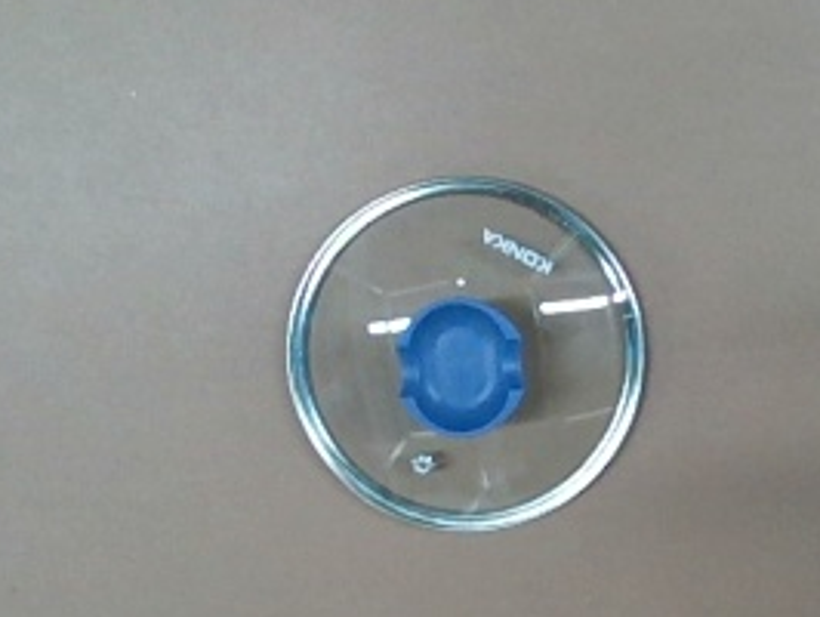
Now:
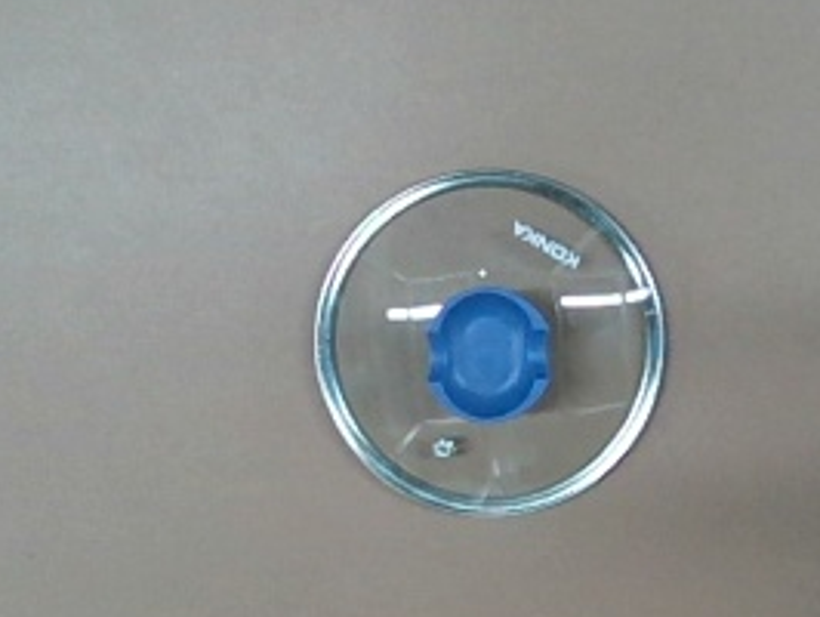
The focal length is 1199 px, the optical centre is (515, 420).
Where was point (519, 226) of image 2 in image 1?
[489, 234]
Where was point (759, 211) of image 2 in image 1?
[737, 206]
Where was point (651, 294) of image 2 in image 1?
[629, 297]
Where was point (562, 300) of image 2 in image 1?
[541, 307]
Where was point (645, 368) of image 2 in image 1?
[626, 373]
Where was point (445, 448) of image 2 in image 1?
[424, 464]
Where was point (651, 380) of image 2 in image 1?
[633, 386]
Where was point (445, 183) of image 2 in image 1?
[415, 192]
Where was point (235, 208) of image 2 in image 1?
[201, 228]
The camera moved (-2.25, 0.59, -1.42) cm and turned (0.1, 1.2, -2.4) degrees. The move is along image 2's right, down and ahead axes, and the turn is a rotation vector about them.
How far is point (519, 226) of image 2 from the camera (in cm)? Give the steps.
Match in image 1: (489, 234)
Lens distortion: small
With the camera's turn undone = (489, 234) rotated by (-0.1, -1.2, 2.4) degrees = (472, 235)
Shift in x = 472 - 519 = -47 px
Pixels from centre = 472 - 515 = -43 px
Depth = (focal length * move right - pixels from centre * move ahead) / shift = (1199 * (-2.25) - (-43) * (-1.42)) / (-47) = (-2697.75 - 61.06) / (-47) = -2758.81 / (-47) = 58.7 cm
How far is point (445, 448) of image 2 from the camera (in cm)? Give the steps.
Match in image 1: (424, 464)
Lens distortion: small
With the camera's turn undone = (424, 464) rotated by (-0.1, -1.2, 2.4) degrees = (397, 462)
Shift in x = 397 - 445 = -48 px
Pixels from centre = 397 - 515 = -118 px
Depth = (focal length * move right - pixels from centre * move ahead) / shift = (1199 * (-2.25) - (-118) * (-1.42)) / (-48) = (-2697.75 - 167.56) / (-48) = -2865.31 / (-48) = 59.7 cm
